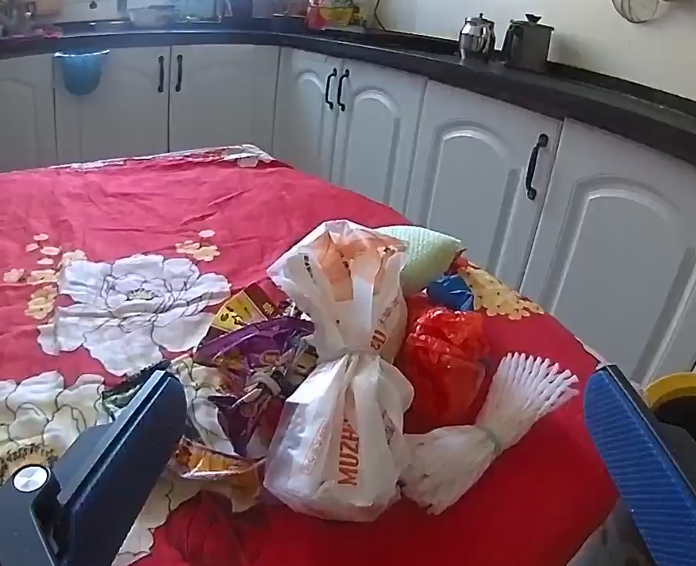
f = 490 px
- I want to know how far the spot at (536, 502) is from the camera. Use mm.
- 254 mm
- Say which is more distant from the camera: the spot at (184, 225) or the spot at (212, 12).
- The spot at (212, 12)
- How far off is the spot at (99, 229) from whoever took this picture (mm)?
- 475 mm
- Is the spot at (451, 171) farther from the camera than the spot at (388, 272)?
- Yep
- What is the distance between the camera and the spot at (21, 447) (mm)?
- 229 mm
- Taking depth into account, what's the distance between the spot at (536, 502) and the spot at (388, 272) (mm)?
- 164 mm
